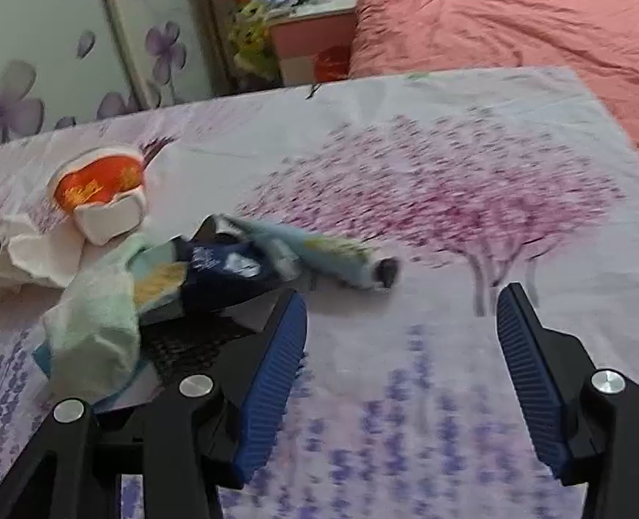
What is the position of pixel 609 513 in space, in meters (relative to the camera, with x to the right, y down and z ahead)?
(0.036, 0.037, 0.046)

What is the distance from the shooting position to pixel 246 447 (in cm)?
7.6

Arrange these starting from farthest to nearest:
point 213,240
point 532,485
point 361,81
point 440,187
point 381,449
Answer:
1. point 361,81
2. point 440,187
3. point 213,240
4. point 381,449
5. point 532,485

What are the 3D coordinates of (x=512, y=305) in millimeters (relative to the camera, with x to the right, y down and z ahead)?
(46, 12, 103)

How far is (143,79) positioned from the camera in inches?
64.31

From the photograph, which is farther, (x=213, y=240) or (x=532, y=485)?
(x=213, y=240)

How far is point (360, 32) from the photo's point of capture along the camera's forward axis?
4.715 ft

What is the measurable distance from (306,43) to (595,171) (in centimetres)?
187.0

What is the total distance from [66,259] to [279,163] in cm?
19.3

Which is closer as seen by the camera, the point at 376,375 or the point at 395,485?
the point at 395,485

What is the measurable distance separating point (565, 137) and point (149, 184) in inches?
13.90

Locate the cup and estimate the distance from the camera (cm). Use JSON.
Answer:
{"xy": [104, 194], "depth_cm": 32.3}

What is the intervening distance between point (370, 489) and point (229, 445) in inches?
4.72

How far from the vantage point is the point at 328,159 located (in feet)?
1.16

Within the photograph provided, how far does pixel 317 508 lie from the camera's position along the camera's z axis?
0.559ft

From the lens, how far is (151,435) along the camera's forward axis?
71 millimetres

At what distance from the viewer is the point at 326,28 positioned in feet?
5.96

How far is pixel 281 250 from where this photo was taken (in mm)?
245

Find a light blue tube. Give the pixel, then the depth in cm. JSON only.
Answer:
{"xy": [325, 260], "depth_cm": 24.2}

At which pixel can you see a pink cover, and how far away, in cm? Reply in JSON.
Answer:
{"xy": [626, 58], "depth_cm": 95.0}
